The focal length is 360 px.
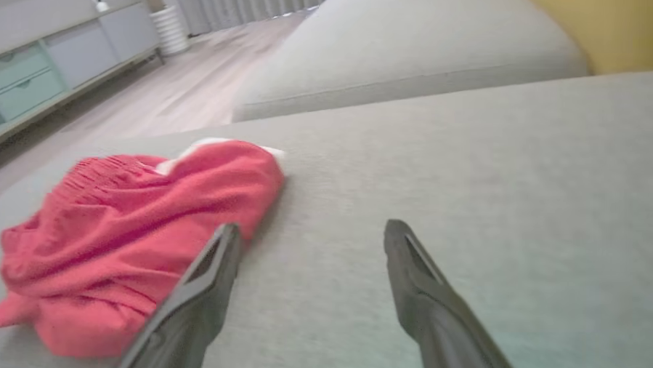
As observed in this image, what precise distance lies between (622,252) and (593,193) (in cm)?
4.0

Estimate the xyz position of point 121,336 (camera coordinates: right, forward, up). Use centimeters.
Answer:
(-9.3, 15.3, -6.9)

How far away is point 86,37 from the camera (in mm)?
2275

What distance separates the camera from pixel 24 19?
220.8cm

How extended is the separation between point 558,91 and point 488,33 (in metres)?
0.28

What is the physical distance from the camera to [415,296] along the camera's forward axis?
80 mm

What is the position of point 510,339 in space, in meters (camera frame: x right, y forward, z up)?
(0.071, 0.138, -0.060)

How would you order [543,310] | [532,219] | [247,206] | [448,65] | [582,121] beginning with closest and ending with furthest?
[543,310]
[532,219]
[247,206]
[582,121]
[448,65]

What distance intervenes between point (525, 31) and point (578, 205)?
0.45 m

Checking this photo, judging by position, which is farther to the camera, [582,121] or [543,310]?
[582,121]

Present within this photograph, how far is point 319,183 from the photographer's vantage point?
0.25 meters

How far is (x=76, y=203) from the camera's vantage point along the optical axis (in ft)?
0.61

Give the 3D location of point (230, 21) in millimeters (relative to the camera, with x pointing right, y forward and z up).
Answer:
(-993, 3743, 1675)

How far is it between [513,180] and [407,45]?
0.41 meters

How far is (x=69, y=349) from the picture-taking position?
6.45 inches

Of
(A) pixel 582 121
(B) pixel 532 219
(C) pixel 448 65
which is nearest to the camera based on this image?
(B) pixel 532 219

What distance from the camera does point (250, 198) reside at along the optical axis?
212 millimetres

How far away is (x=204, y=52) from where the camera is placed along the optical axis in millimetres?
2993

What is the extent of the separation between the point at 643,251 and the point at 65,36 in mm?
2792

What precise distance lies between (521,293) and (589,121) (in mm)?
158

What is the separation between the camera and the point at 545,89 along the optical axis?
12.20 inches

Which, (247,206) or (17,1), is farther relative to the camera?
(17,1)

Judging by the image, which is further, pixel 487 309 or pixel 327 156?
pixel 327 156
